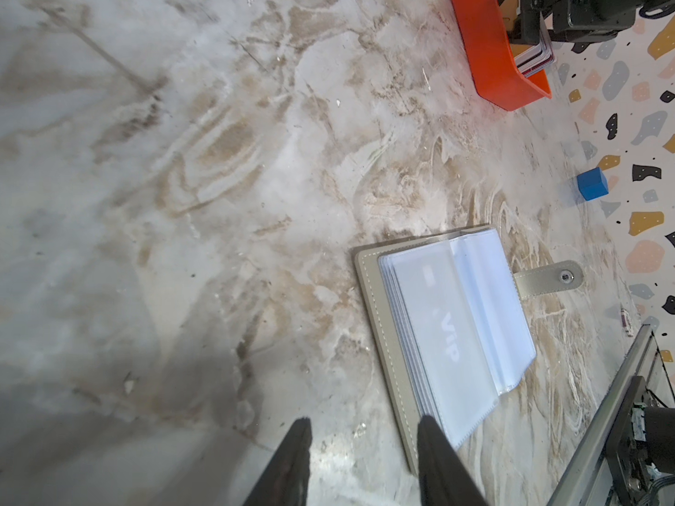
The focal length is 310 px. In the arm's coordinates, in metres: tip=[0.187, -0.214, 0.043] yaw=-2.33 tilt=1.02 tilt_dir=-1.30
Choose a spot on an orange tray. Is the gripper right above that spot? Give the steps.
Orange tray: at (509, 89)
Spot straight below the gripper: (300, 430)
Error right in the picture ~ 0.194 m
Error up in the picture ~ 0.269 m
Picture right, in the arm's axes = (cos(yaw), sin(yaw)) = (cos(-2.33), sin(-2.33)) = (-0.688, -0.725)
Picture up, in the arm's axes = (-sin(yaw), cos(yaw)) = (0.725, -0.688)
Move = error right * picture right + error up * picture up = 0.194 * (-0.688, -0.725) + 0.269 * (0.725, -0.688) = (0.062, -0.326) m
Goal = tip + move = (0.187, -0.214) + (0.062, -0.326) = (0.249, -0.540) m
Distance to move = sqrt(0.062**2 + (-0.326)**2) = 0.332 m
Lined up (within 0.02 m)? 0.332 >= 0.02, so no
